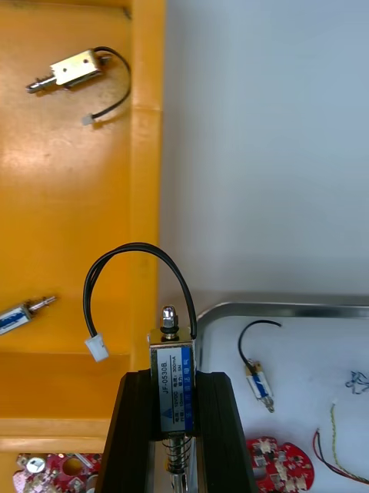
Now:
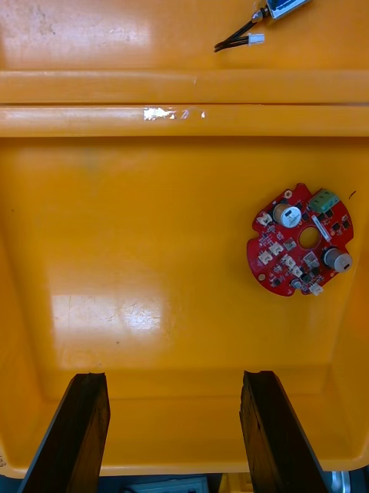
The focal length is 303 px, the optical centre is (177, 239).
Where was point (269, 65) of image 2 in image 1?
[16, 349]
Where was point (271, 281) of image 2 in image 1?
out of view
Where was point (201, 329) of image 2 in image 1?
out of view
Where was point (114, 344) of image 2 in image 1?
out of view
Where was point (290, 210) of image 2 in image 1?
[33, 461]
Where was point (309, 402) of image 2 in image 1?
out of view
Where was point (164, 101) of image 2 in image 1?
out of view
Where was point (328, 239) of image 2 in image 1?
[90, 467]
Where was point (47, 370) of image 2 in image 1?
out of view
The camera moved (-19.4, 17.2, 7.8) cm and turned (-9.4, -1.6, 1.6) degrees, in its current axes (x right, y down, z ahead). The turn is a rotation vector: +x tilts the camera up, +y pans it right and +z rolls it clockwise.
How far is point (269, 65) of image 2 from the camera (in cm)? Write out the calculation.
Match in image 1: (16, 349)
Lens distortion: small
With the camera's turn undone = (16, 349) rotated by (9.4, 1.6, -1.6) degrees = (36, 298)
Parallax in x = 36 - 269 = -233 px
Pixels from centre = 36 - 177 = -141 px
Depth = (focal length * move right - pixels from centre * move ahead) / parallax = (303 * (-19.4) - (-141) * 7.8) / (-233) = (-5878.2 - (-1099.8)) / (-233) = -4778.4 / (-233) = 20.5 cm
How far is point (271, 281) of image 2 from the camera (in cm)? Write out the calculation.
Match in image 1: out of view, so can't triangulate
Depth by eye: about 25.0 cm
